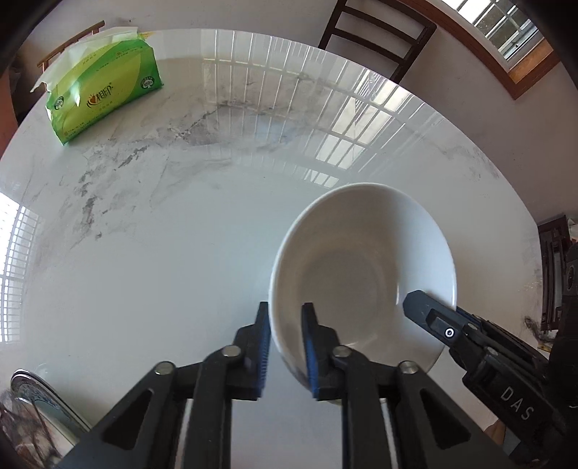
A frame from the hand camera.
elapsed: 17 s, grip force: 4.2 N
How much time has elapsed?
17 seconds

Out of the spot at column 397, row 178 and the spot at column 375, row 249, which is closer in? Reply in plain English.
The spot at column 375, row 249 is in front.

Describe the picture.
A black robotic gripper holds a white cup or bowl over a glossy white marbled table, with a green packet near the far edge and dark wooden chairs behind.

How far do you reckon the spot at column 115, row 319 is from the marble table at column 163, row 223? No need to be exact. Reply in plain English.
Approximately 3 in.

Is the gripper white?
No, it's black.

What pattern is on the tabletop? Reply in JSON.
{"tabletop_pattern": "grey marble veining"}

